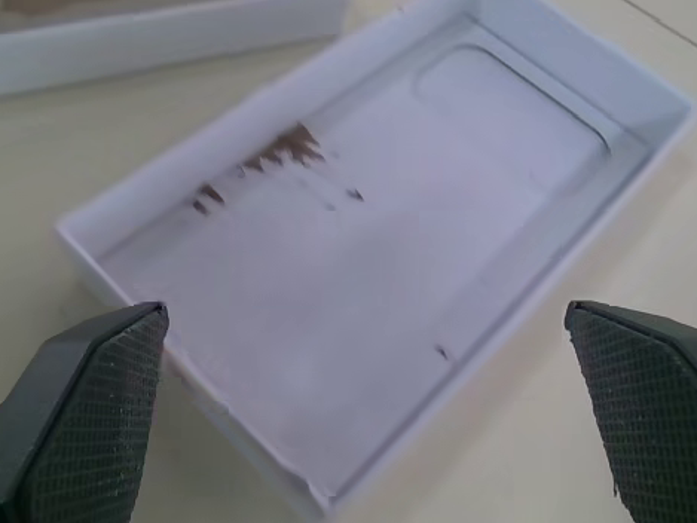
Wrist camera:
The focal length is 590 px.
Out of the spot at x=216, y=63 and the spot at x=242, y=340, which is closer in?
the spot at x=242, y=340
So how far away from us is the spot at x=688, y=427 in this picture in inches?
about 2.8 inches
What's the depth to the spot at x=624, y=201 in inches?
about 8.2 inches
